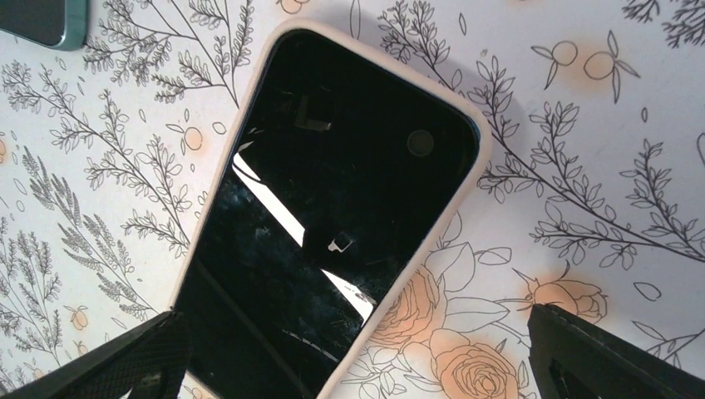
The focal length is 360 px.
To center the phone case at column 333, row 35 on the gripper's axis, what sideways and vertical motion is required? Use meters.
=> Left by 0.009 m / up by 0.071 m
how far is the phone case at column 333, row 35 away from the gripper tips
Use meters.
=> About 0.082 m
